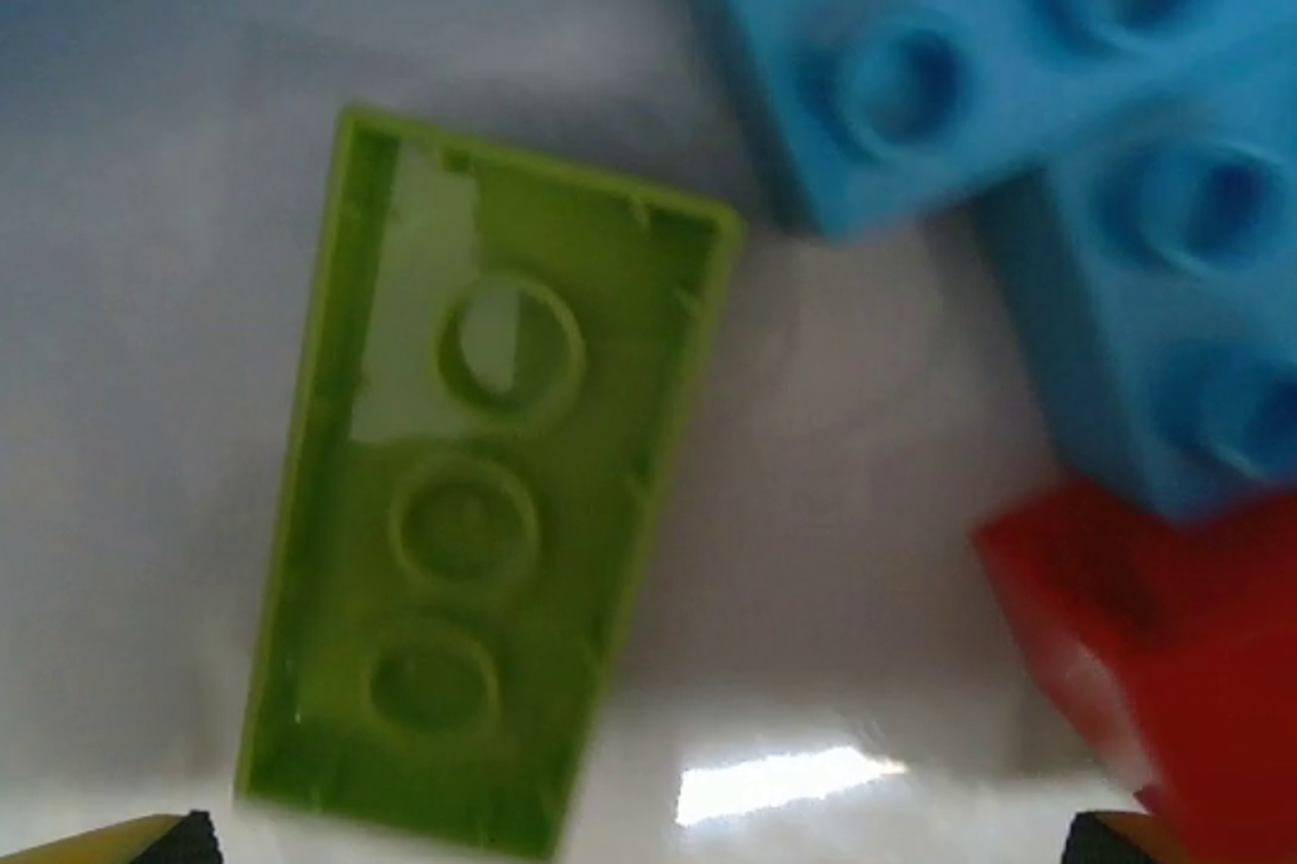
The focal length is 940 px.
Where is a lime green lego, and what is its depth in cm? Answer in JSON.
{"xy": [515, 305], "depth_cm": 8.0}
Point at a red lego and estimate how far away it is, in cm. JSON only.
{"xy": [1207, 655], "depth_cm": 6.6}
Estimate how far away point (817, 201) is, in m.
0.07
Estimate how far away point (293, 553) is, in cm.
8.4
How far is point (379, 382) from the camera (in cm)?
8.2
